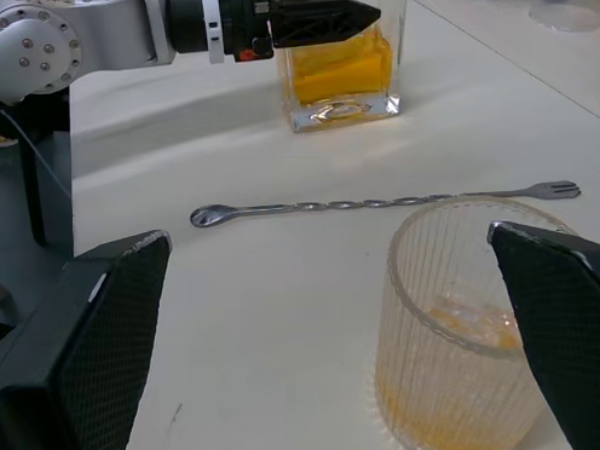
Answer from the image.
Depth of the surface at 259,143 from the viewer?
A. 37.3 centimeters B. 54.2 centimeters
A

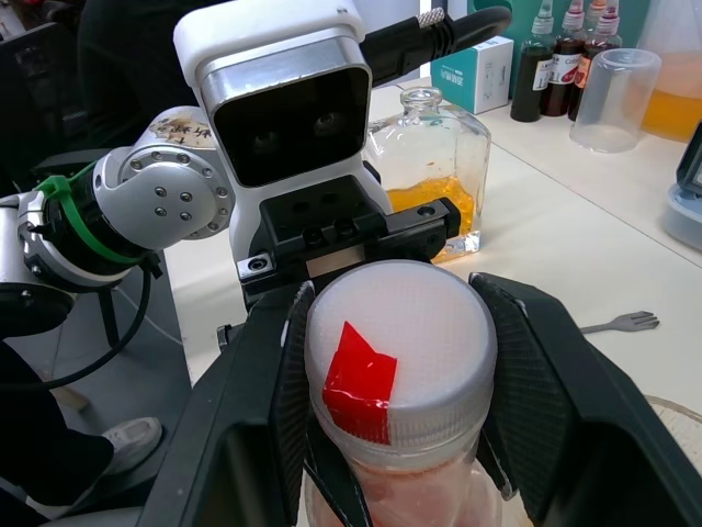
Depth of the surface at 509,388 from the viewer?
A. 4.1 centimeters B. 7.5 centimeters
B

